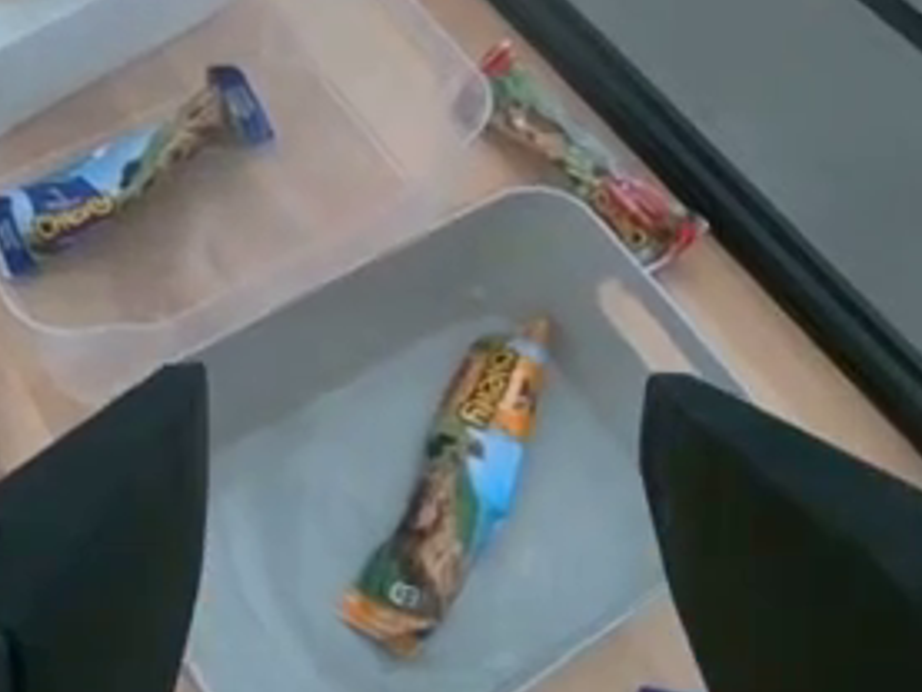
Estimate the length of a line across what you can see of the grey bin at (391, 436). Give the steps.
True size ≈ 15.4 cm
Opposite edges: (296, 305), (557, 666)
Apparent size = √((557 - 296)² + (666 - 305)²) = 445 px
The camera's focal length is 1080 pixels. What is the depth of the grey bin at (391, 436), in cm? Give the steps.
Distance from the camera = focal length × true size / apparent size = 1080 × 15.4 / 445 = 37.4 cm
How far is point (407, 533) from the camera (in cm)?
37.7
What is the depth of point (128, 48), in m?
0.494
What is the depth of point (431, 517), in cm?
37.7
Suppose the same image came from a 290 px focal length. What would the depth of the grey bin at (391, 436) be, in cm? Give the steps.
Distance from the camera = focal length × true size / apparent size = 290 × 15.4 / 445 = 10.0 cm
